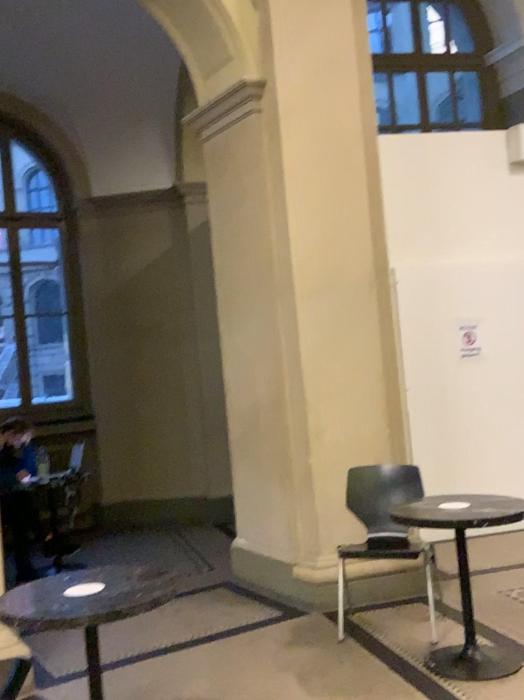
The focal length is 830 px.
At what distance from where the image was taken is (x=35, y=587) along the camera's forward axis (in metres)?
2.91

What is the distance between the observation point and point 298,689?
365cm

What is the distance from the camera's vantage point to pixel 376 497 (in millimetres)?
4588

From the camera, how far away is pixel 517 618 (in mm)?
4338

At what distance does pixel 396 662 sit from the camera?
3.87m

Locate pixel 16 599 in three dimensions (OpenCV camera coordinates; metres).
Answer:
(-0.84, 0.85, 2.84)

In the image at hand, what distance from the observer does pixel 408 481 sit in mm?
4619

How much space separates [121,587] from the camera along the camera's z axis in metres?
2.87

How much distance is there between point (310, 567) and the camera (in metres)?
4.82

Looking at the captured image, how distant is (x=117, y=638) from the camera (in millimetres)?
4451
